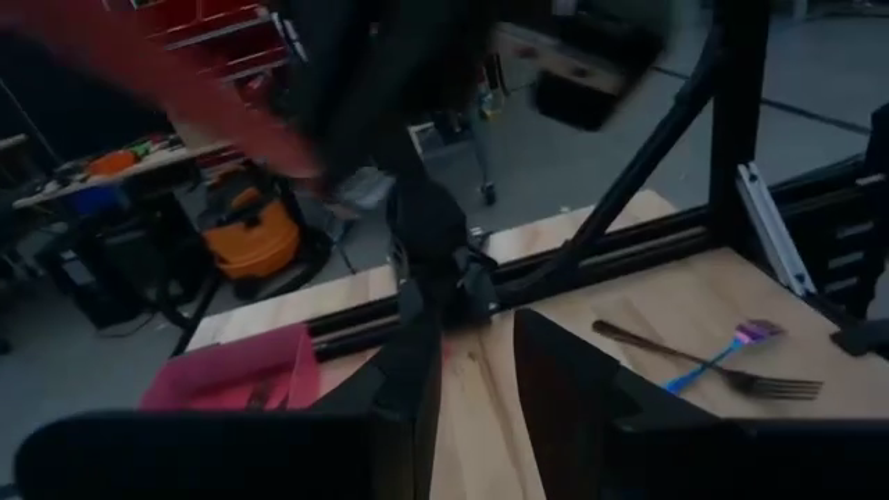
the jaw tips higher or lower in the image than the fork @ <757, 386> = higher
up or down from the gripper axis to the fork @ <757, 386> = down
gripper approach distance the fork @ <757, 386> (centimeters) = 23
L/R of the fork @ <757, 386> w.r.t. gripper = right
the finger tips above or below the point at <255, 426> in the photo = above
